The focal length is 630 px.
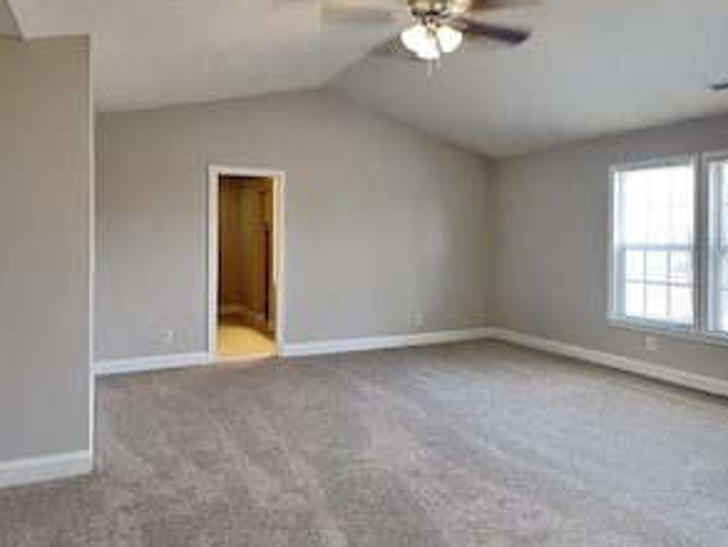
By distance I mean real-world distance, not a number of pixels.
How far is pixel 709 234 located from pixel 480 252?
2963 mm

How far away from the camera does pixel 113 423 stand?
14.1 feet

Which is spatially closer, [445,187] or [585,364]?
[585,364]

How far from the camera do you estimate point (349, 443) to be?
386cm

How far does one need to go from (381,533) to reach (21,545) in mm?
1462

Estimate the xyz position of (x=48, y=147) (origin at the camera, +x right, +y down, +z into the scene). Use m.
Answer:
(-1.58, -0.63, 3.24)

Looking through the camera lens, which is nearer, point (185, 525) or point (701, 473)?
point (185, 525)

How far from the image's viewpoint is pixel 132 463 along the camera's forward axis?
3.55m

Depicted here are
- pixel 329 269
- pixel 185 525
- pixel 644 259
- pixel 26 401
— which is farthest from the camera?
pixel 329 269

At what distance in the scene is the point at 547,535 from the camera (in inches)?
104

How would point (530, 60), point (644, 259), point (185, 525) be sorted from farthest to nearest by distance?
point (644, 259) → point (530, 60) → point (185, 525)

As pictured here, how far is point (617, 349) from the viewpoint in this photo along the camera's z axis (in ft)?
19.4

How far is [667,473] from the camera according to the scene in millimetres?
3286

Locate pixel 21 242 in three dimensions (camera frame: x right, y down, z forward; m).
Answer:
(-1.70, -0.15, 3.22)

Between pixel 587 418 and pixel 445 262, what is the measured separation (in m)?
3.37

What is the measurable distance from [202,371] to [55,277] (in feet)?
8.95

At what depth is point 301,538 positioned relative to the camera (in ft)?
8.72

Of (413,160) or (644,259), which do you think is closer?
(644,259)

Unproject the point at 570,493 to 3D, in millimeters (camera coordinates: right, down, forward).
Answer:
(1023, 1083, 3060)

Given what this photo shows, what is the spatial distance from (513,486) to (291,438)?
1.44 m

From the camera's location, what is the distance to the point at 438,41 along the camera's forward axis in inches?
121

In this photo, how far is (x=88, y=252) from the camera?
3.34 metres

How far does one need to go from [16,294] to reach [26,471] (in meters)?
0.90
